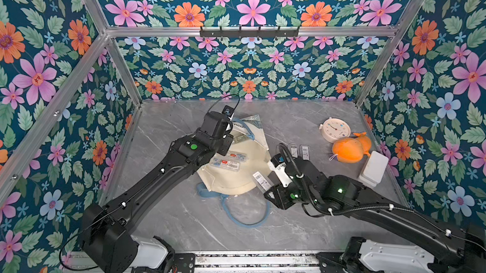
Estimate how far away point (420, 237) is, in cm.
44.1
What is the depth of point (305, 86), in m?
1.204
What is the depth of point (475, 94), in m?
0.663
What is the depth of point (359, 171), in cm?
96.6
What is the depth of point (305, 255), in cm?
78.3
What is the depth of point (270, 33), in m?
0.939
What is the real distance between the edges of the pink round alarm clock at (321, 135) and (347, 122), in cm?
14.8
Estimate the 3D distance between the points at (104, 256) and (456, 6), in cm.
113.5
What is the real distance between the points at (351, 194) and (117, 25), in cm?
102.0
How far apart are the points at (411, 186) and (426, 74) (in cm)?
43.2
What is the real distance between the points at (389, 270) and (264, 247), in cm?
36.7
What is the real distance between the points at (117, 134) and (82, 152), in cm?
23.9
